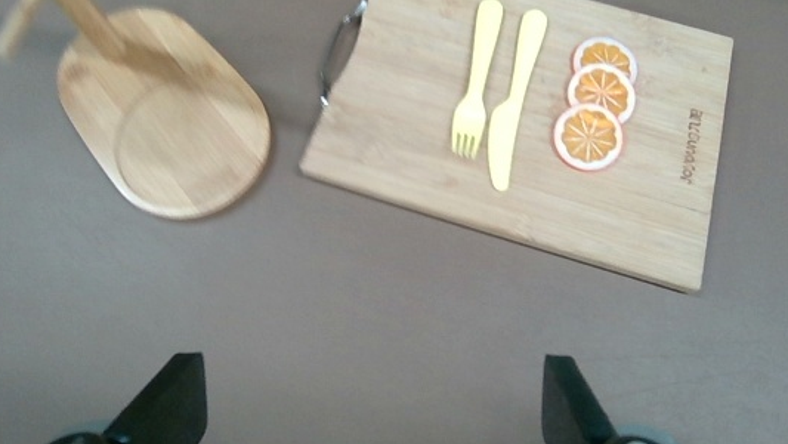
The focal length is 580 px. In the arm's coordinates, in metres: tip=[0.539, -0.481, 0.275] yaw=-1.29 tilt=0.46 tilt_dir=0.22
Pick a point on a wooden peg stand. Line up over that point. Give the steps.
Wooden peg stand: at (170, 126)
Spot straight below the gripper: (387, 391)
Gap right in the picture ~ -0.184 m
Gap up in the picture ~ 0.211 m
Picture right, in the arm's axes = (cos(yaw), sin(yaw)) = (cos(-1.29), sin(-1.29)) = (0.277, -0.961)
Picture up, in the arm's axes = (-sin(yaw), cos(yaw)) = (0.961, 0.277)
Move = gap right * picture right + gap up * picture up = -0.184 * (0.277, -0.961) + 0.211 * (0.961, 0.277) = (0.152, 0.235) m
Goal = tip + move = (0.539, -0.481) + (0.152, 0.235) = (0.691, -0.246) m
Distance to move = sqrt(0.152**2 + 0.235**2) = 0.280 m
Lined up to begin with (within 0.02 m)? 0.280 >= 0.02, so no
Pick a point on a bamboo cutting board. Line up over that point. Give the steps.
Bamboo cutting board: at (420, 126)
Spot straight below the gripper: (387, 391)
Gap right in the picture ~ 0.027 m
Gap up in the picture ~ 0.207 m
Picture right, in the arm's axes = (cos(yaw), sin(yaw)) = (cos(-1.29), sin(-1.29)) = (0.277, -0.961)
Picture up, in the arm's axes = (-sin(yaw), cos(yaw)) = (0.961, 0.277)
Move = gap right * picture right + gap up * picture up = 0.027 * (0.277, -0.961) + 0.207 * (0.961, 0.277) = (0.206, 0.031) m
Goal = tip + move = (0.539, -0.481) + (0.206, 0.031) = (0.745, -0.450) m
Distance to move = sqrt(0.206**2 + 0.031**2) = 0.208 m
Lined up to begin with (within 0.02 m)? 0.208 >= 0.02, so no
